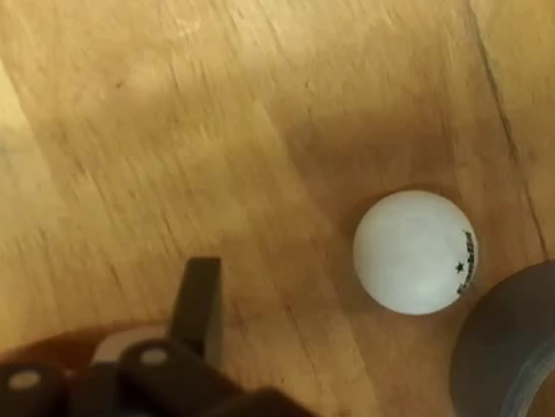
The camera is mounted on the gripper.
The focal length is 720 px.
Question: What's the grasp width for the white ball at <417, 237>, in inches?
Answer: 1.5 in

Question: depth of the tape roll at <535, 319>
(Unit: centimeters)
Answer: 22.7 cm

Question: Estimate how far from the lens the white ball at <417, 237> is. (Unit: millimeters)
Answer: 224 mm

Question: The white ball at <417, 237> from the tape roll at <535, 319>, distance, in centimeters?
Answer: 4.6 cm

